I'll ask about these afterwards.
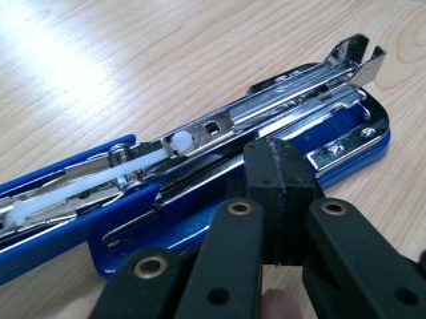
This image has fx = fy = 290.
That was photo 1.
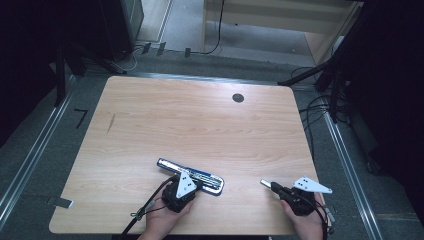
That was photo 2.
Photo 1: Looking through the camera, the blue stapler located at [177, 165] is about 97 mm away.
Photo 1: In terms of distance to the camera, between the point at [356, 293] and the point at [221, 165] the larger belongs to the point at [221, 165].
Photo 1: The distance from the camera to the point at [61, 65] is 183 mm.
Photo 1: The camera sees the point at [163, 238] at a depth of 100 mm.
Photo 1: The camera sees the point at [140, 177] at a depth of 94 mm.
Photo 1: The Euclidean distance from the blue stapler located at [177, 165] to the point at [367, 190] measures 80 mm.
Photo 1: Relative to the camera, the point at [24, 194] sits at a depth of 94 mm.
